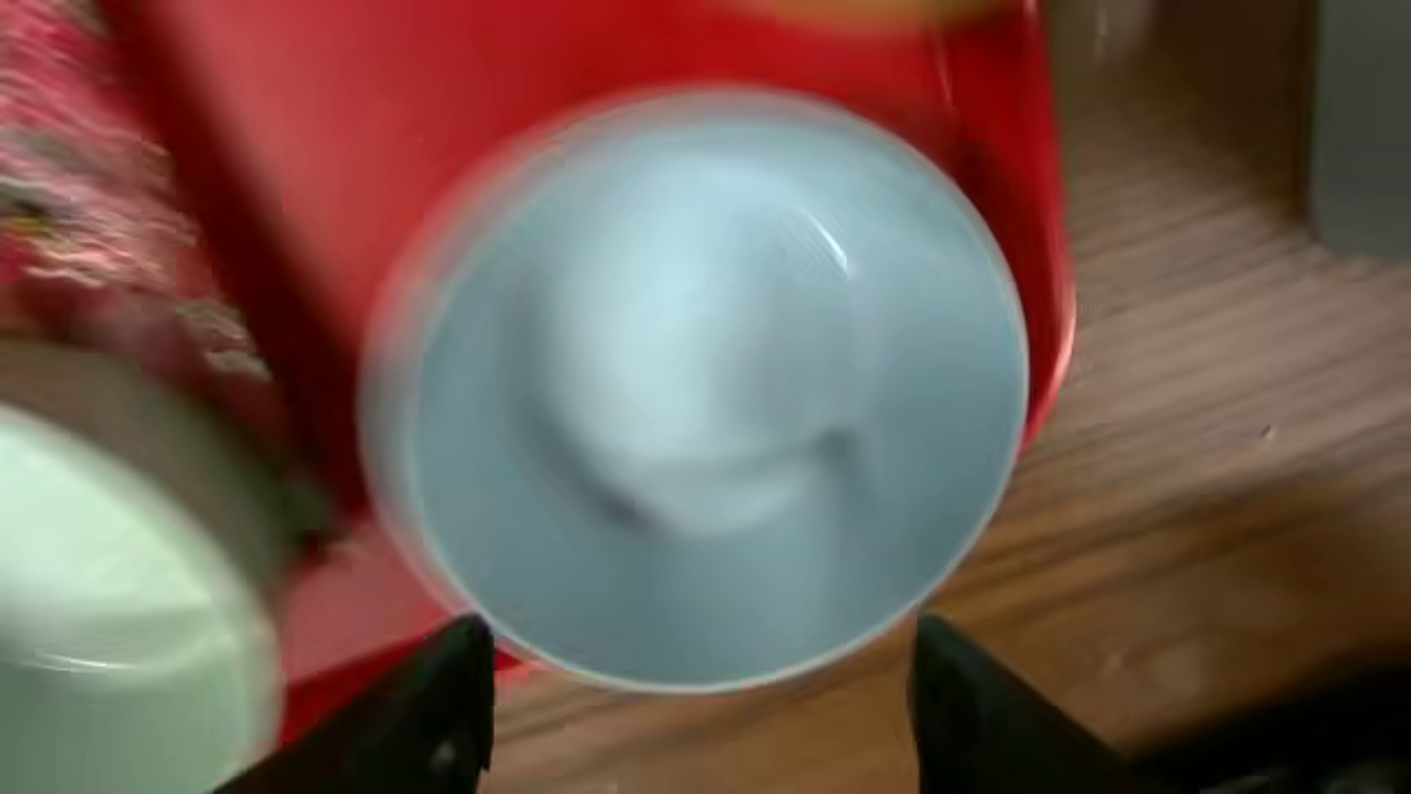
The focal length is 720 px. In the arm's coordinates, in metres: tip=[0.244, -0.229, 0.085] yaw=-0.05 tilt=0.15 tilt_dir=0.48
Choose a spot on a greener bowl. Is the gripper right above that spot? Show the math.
Greener bowl: pixel (89, 576)
Where the gripper would land: (656, 402)
Gap right in the picture ≈ -0.139 m
Gap up in the picture ≈ -0.038 m
Picture right, in the arm's axes = (cos(yaw), sin(yaw)) = (cos(-0.05), sin(-0.05)) = (0.999, -0.050)
Picture up, in the arm's axes = (-sin(yaw), cos(yaw)) = (0.050, 0.999)
Move = gap right * picture right + gap up * picture up = -0.139 * (0.999, -0.050) + (-0.038) * (0.050, 0.999) = (-0.141, -0.031) m
New position = tip + move = (0.244, -0.229) + (-0.141, -0.031) = (0.103, -0.260) m
Length of the move = sqrt((-0.141)^2 + (-0.031)^2) = 0.144 m
Lined up (within 0.02 m)? 0.144 >= 0.02, so no
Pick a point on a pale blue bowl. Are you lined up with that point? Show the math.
Pale blue bowl: pixel (695, 384)
Where the gripper would land: (656, 402)
Gap right in the picture ≈ 0.010 m
Gap up in the picture ≈ 0.004 m
Picture right, in the arm's axes = (cos(yaw), sin(yaw)) = (cos(-0.05), sin(-0.05)) = (0.999, -0.050)
Picture up, in the arm's axes = (-sin(yaw), cos(yaw)) = (0.050, 0.999)
Move = gap right * picture right + gap up * picture up = 0.010 * (0.999, -0.050) + 0.004 * (0.050, 0.999) = (0.010, 0.003) m
New position = tip + move = (0.244, -0.229) + (0.010, 0.003) = (0.254, -0.226) m
Length of the move = sqrt(0.010^2 + 0.003^2) = 0.010 m
Lined up (within 0.02 m)? 0.010 < 0.02, so yes
